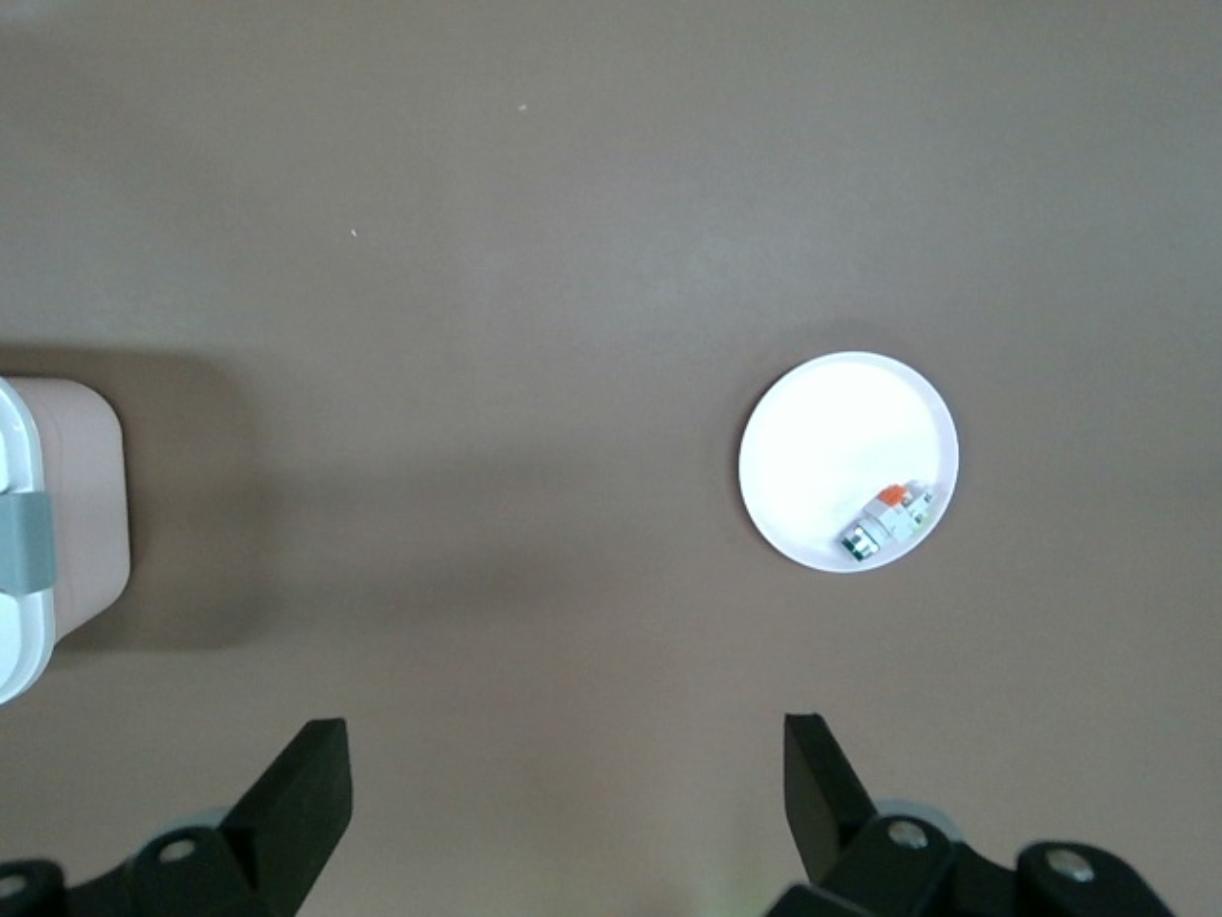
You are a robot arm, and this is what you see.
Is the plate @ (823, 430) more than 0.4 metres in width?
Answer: no
